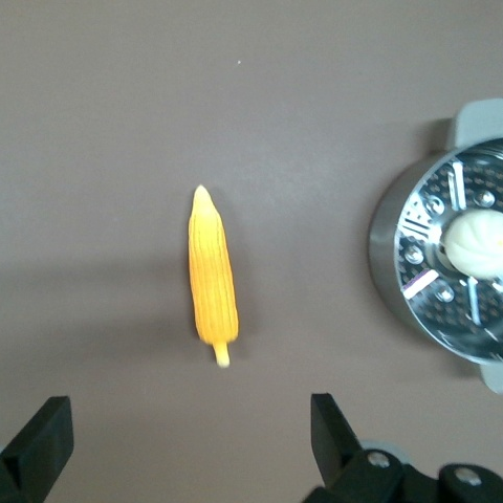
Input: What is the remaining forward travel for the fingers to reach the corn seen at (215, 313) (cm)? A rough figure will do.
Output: 29cm
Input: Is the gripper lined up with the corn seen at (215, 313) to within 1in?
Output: No
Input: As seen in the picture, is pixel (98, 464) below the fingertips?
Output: Yes
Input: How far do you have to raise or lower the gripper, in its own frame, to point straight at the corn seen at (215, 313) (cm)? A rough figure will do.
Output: Down by 4cm
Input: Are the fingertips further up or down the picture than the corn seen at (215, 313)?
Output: Down
